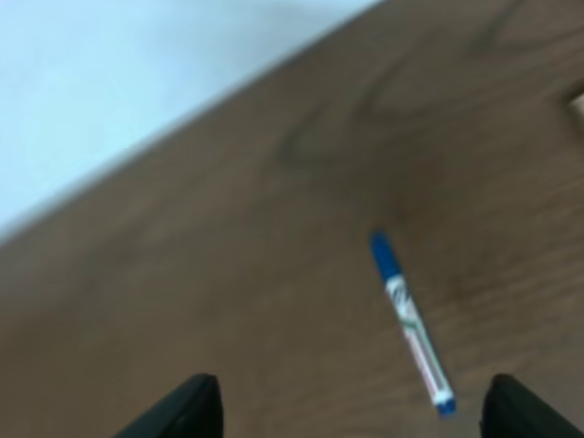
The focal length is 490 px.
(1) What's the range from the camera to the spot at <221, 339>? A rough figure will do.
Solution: I'd say 430 mm.
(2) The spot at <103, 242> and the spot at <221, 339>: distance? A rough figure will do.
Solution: approx 181 mm
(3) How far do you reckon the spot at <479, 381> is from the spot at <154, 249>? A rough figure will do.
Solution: Just about 321 mm.
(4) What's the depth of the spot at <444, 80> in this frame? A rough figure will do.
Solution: 403 mm, roughly.
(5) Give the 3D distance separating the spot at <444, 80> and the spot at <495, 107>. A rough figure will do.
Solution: About 51 mm.
